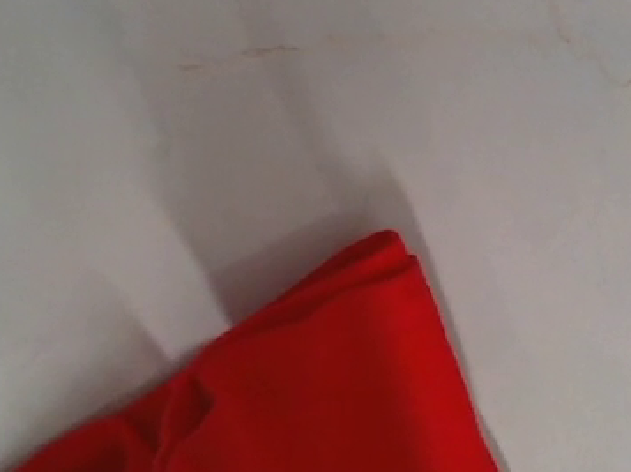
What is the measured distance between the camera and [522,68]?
16.0 centimetres

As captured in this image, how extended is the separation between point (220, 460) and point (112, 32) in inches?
3.84

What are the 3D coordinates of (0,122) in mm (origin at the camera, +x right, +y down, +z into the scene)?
(-56, -20, 125)

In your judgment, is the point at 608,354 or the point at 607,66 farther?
the point at 608,354

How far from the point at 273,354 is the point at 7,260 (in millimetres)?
61

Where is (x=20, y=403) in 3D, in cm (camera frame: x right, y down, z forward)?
(-5.9, 3.4, 13.7)

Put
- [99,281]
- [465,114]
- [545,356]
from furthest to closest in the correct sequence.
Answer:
[545,356], [465,114], [99,281]

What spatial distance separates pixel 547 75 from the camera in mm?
163

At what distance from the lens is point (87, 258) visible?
0.445 feet

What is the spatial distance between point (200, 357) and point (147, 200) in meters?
0.036

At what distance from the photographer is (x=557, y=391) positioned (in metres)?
0.188

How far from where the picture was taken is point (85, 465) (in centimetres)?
14.1

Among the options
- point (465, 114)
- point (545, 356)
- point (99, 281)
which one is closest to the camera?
point (99, 281)

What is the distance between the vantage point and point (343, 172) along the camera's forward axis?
0.150 m

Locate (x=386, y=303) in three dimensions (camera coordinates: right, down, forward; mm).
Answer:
(16, 16, 162)

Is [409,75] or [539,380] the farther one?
[539,380]

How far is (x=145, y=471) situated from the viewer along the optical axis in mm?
148

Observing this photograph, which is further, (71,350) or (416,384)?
(416,384)

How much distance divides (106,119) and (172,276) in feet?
0.110

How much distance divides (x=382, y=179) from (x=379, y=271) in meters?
0.021

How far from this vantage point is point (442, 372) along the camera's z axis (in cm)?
17.6

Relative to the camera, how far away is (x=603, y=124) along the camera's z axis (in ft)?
0.565

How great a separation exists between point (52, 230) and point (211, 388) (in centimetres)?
5.0
